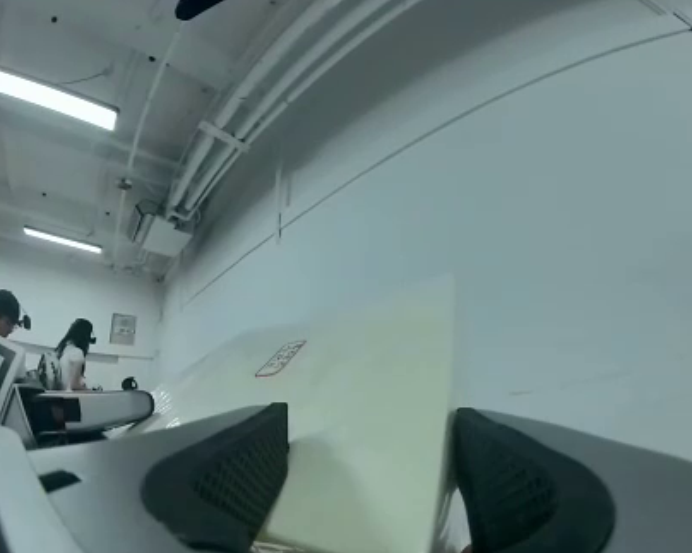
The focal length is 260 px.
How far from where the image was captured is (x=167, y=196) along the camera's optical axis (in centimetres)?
281.9

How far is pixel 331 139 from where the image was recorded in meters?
1.58

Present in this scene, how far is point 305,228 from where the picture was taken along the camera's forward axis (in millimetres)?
1543

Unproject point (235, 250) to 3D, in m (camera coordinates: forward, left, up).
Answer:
(2.273, 1.007, 0.233)

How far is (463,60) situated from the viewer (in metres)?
0.98

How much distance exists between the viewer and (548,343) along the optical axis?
596mm

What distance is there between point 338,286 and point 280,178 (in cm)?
116.3

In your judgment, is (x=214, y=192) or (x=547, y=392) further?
(x=214, y=192)

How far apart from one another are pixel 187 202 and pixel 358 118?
1888 millimetres

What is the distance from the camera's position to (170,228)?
2.87m

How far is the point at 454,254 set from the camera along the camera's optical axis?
0.86 meters

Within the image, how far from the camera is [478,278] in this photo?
2.578 ft

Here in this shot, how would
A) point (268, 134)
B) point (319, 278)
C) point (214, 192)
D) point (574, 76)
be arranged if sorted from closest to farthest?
point (574, 76) < point (319, 278) < point (268, 134) < point (214, 192)

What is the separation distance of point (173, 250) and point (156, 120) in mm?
1787

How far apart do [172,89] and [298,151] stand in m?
1.55

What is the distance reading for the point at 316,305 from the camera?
1327 mm

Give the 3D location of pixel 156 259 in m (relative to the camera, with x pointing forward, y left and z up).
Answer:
(4.200, 3.457, 0.314)

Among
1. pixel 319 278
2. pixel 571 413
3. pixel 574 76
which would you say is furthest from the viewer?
pixel 319 278

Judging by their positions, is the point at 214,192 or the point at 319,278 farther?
the point at 214,192

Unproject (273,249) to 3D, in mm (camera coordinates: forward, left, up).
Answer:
(1781, 510, 191)

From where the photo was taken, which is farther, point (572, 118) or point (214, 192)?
point (214, 192)

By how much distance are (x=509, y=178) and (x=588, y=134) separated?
12.58 inches

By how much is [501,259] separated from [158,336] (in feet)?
19.08
